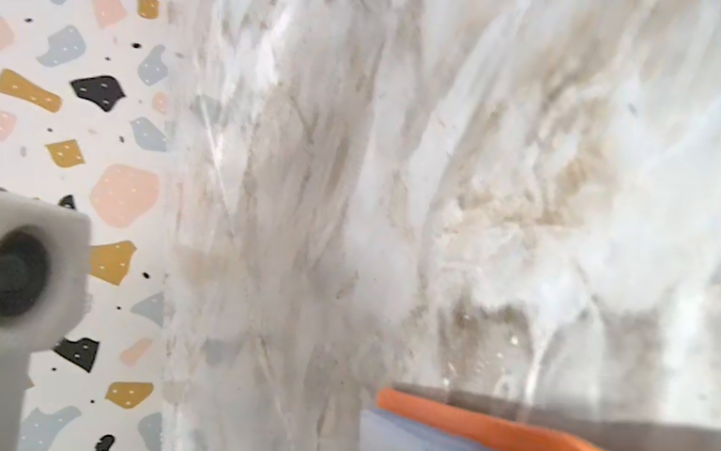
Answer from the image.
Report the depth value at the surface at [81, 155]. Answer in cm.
67.6 centimeters, roughly.
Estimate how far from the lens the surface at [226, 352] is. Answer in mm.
About 349 millimeters.
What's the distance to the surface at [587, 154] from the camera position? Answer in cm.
Approximately 9.9 centimeters.
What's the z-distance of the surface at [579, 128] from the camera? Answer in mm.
Maybe 102 millimeters.
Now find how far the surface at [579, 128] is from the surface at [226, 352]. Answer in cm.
That's roughly 28.0 centimeters.
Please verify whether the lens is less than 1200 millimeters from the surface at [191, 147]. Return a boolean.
true
